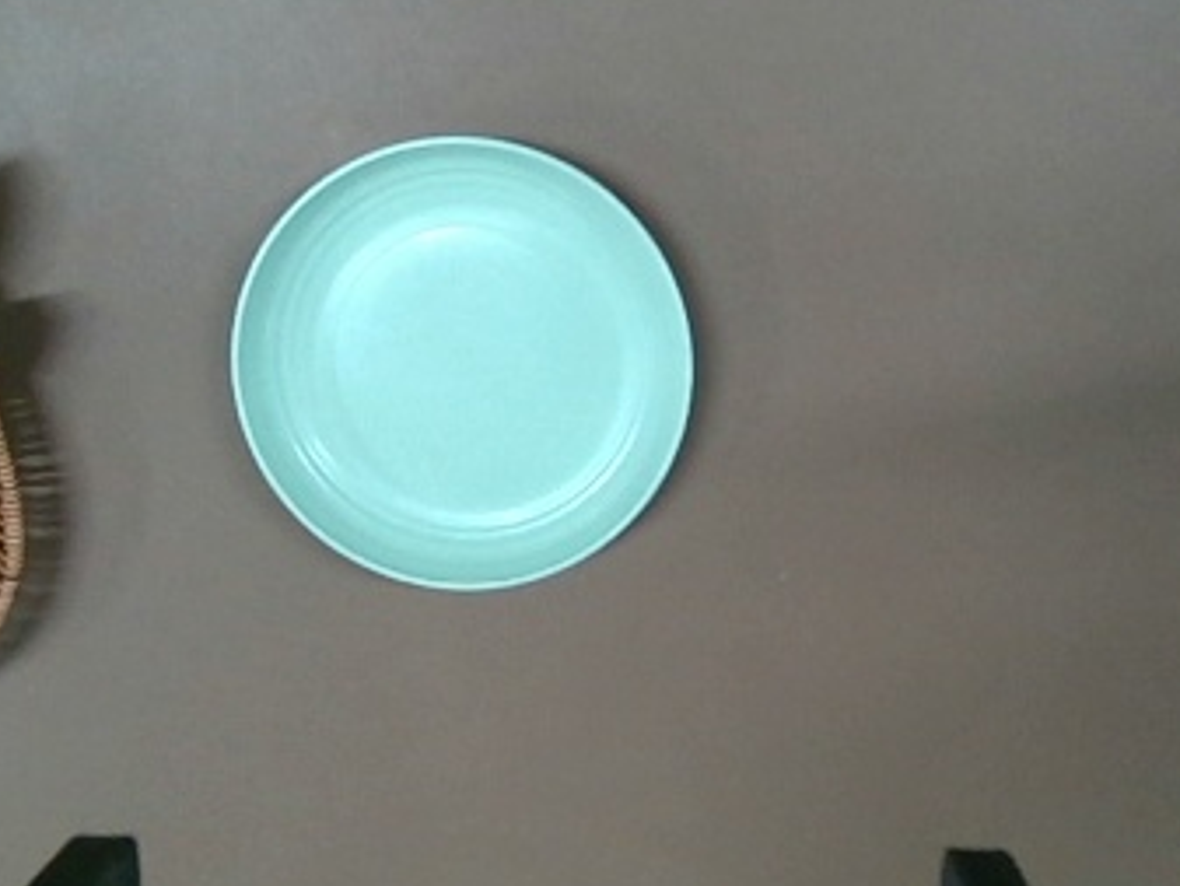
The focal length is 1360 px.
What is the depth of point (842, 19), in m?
0.575
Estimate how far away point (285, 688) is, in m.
0.641
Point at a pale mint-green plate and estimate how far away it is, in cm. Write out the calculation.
Location: (463, 348)
Opposite edges: (232, 364), (691, 364)
Apparent size = 691 − 232 = 459 px
Real size ≈ 19.7 cm
Distance from the camera = focal length × real size ÷ apparent size = 1360 × 19.7 ÷ 459 = 58.4 cm
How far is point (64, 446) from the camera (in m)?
0.615
